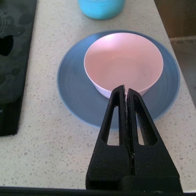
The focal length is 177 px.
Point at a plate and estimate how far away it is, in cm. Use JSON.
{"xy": [73, 90], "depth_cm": 26.9}
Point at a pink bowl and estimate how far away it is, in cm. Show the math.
Location: (123, 61)
Endpoints: (121, 32), (124, 84)
Size in pixels = √((124 − 121)² + (84 − 32)²) = 52 px
Real size ≈ 8.5 cm
Depth = focal length × real size ÷ size in pixels = 177 × 8.5 ÷ 52 = 28.9 cm
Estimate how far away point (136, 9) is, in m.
0.393
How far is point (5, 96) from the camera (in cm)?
27.5
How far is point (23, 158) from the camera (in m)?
0.237
